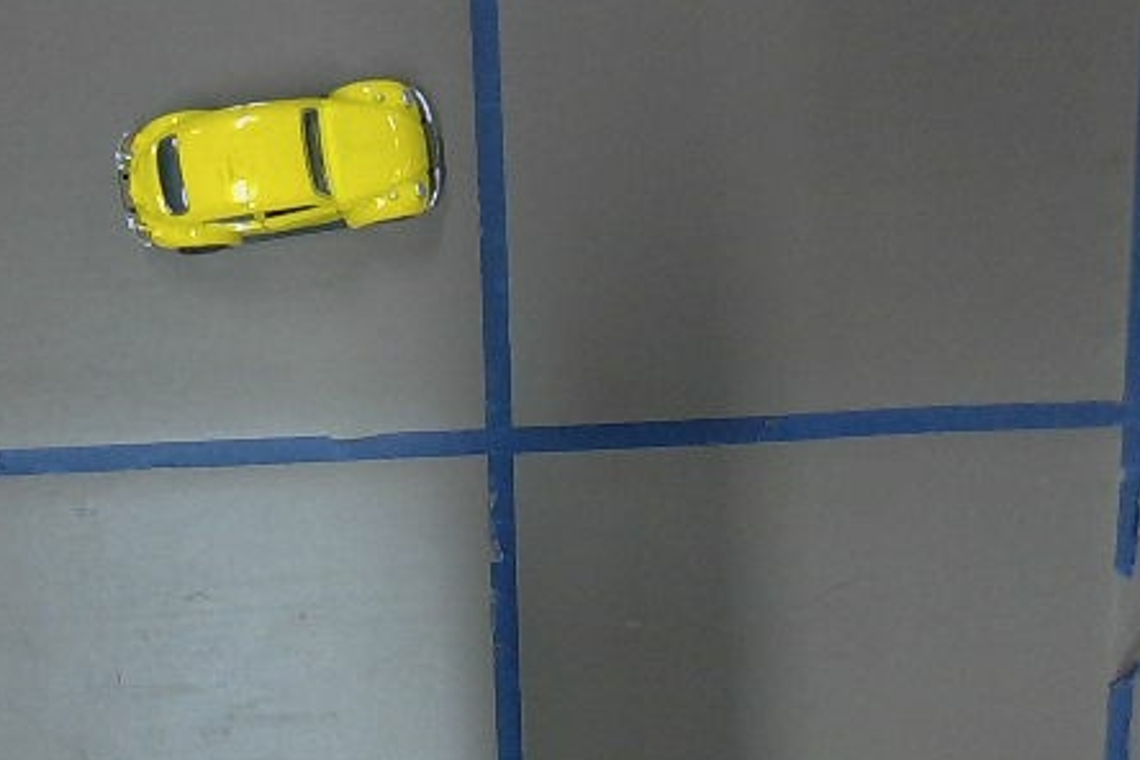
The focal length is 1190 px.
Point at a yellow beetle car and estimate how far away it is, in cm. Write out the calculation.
Position in the image: (214, 178)
Endpoints: (120, 194), (439, 140)
Size in pixels = sqrt((439 - 120)^2 + (194 - 140)^2) = 324 px
Real size: about 11.5 cm
Depth = focal length * real size / size in pixels = 1190 * 11.5 / 324 = 42.2 cm
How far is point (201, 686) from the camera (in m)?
0.47
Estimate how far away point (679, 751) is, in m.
0.47
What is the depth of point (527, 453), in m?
0.45
